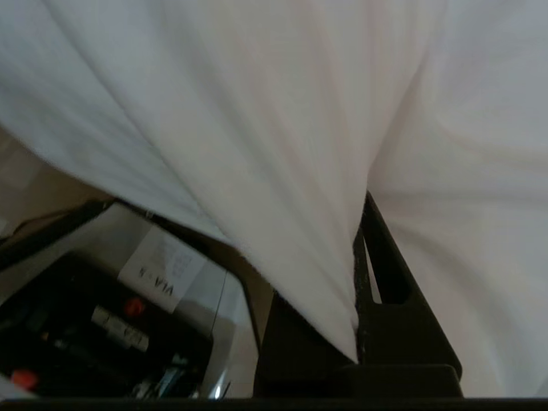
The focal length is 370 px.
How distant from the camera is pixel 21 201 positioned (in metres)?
0.853

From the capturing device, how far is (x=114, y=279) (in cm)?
64.9

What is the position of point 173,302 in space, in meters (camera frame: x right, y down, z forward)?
(-0.169, 0.165, 0.643)

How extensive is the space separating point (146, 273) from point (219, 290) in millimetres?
129

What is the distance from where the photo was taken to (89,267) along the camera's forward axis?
648 mm

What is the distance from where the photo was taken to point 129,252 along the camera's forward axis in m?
0.663

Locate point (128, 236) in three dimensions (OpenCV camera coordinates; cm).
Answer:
(-25.3, 5.5, 66.8)

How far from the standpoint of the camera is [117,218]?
0.671m

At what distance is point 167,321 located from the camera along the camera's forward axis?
634 mm

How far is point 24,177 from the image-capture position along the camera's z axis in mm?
855

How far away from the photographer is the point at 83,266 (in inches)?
25.46

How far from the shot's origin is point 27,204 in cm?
85.1

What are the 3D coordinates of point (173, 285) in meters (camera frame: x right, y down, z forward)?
(-0.171, 0.138, 0.650)
